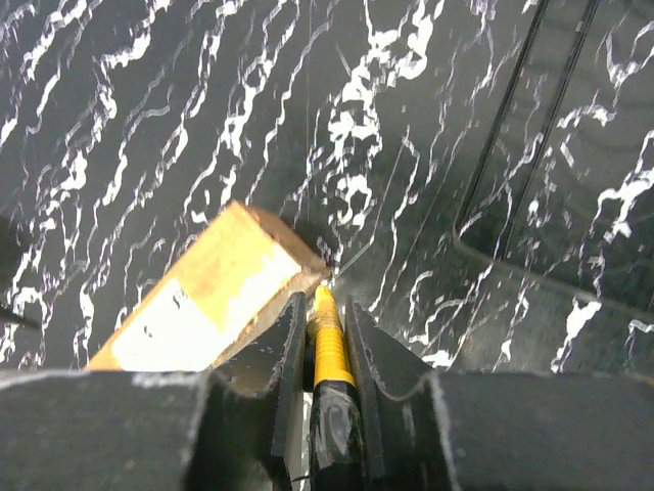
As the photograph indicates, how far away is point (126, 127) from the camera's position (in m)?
0.410

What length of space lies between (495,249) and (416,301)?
0.231ft

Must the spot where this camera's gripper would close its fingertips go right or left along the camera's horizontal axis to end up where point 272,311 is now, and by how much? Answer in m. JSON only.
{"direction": "left", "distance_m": 0.039}

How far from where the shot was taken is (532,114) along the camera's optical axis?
0.985 feet

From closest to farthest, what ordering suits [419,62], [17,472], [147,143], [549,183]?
[17,472], [549,183], [419,62], [147,143]

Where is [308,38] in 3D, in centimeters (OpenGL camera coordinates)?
(-2.1, 19.2, -36.2)

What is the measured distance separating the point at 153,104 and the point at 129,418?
436 mm

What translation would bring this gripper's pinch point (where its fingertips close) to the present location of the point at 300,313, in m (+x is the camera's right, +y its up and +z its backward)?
(-0.007, 0.001, 0.030)

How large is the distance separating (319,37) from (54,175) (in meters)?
0.319

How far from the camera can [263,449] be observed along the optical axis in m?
0.056

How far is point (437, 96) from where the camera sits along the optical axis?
0.323 metres

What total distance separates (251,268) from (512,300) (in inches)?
7.43

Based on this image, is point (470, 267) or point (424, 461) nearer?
point (424, 461)

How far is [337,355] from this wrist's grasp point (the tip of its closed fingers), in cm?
4.5

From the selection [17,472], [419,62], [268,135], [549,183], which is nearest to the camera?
[17,472]

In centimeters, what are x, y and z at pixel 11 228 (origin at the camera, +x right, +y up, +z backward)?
(-35.6, 2.4, -44.1)

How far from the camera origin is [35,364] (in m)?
0.411

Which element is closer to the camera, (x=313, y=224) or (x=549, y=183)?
(x=549, y=183)

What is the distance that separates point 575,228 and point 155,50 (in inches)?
16.68

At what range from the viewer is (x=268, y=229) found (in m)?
0.279

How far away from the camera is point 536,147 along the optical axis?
0.974 ft

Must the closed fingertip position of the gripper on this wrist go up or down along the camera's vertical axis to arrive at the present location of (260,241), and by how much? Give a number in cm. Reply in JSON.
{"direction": "up", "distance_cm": 2.5}

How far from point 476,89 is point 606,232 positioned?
14.3cm

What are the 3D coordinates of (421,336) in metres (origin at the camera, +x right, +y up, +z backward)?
(0.069, -0.066, -0.306)

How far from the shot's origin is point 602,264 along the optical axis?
27.7cm

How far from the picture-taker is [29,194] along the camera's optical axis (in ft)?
1.440

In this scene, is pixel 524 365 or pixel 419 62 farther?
pixel 419 62
